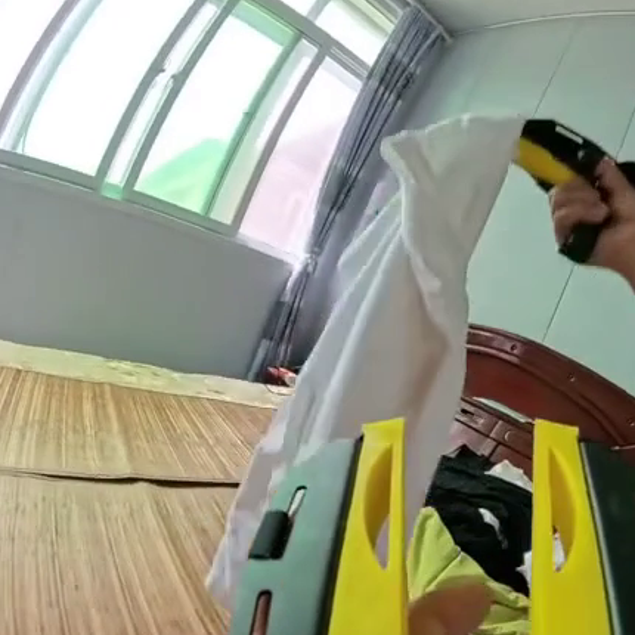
[request] What depth does the camera see pixel (129, 223) at?
[reply] Roughly 8.6 feet.
[request] In this picture, how far from the camera is pixel (318, 133)?
[reply] Roughly 10.7 feet.
[request] Which of pixel (180, 201) or pixel (231, 400) is the shorter distance from the camera?
[reply] Pixel (231, 400).
